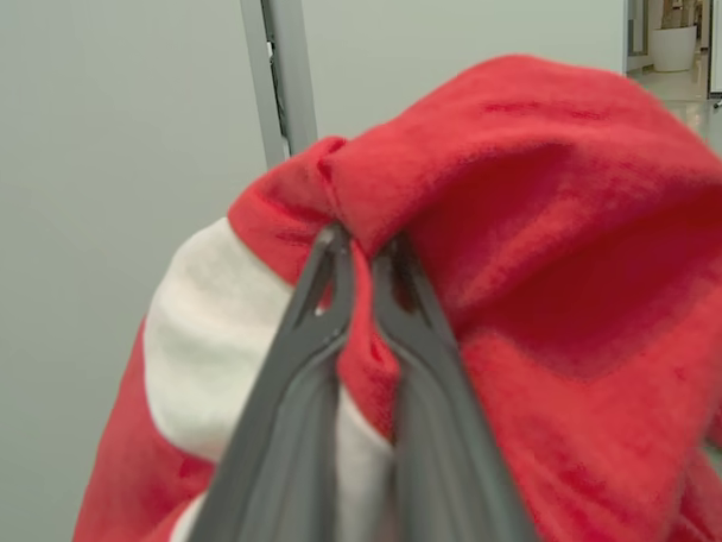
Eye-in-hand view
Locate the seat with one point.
not in this picture
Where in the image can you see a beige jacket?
no beige jacket visible
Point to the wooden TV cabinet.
wooden TV cabinet not visible
Locate the garment and estimate the distance from the camera (inches).
<582, 241>, 3.4 inches
From where the camera stands, is pixel <20, 51> or pixel <672, 410> closer?
pixel <672, 410>
